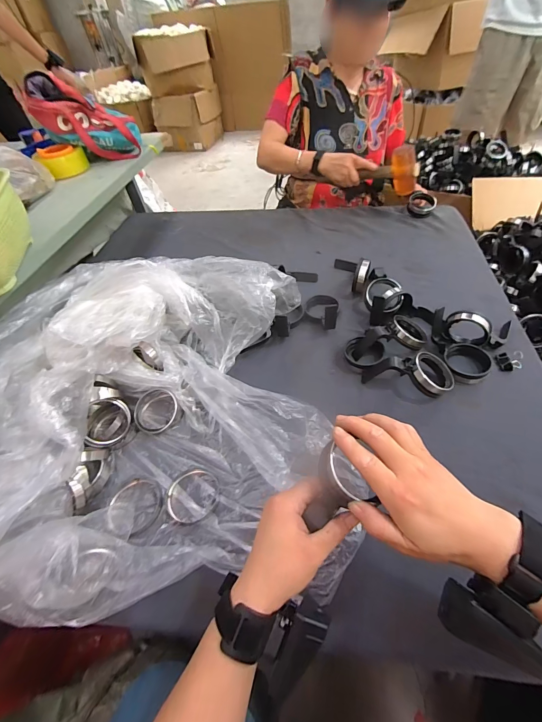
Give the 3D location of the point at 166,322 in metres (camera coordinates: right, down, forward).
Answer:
(-0.183, -0.071, 0.582)

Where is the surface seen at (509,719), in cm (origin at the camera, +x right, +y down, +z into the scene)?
(36.6, 54.6, 50.8)

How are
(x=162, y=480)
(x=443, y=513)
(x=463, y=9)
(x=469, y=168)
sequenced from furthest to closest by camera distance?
(x=463, y=9), (x=469, y=168), (x=162, y=480), (x=443, y=513)

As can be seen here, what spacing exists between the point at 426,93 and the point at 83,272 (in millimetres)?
2200

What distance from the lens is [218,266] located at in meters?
0.53

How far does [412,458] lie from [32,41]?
217.2cm

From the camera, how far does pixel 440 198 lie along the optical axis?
110.4 cm

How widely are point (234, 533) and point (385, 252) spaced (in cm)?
67.3

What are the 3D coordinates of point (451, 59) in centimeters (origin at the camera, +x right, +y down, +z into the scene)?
(94.2, -157.1, 159.8)

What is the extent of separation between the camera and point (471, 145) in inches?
44.24

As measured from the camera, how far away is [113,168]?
0.81m

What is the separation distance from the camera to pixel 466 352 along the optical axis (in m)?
0.55

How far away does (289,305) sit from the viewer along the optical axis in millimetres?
586

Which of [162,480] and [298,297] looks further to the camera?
[298,297]

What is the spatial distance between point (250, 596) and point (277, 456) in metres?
0.21

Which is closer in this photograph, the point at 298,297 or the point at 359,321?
the point at 298,297

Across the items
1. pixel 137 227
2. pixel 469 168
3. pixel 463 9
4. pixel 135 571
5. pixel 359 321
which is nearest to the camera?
pixel 135 571

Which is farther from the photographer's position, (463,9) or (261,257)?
(463,9)

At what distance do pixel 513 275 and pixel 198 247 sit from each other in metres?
0.80

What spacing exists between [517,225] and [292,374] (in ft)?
2.46

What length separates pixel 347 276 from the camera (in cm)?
73.0

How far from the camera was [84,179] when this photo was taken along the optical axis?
79.4 centimetres

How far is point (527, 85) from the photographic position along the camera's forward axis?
1.20 meters
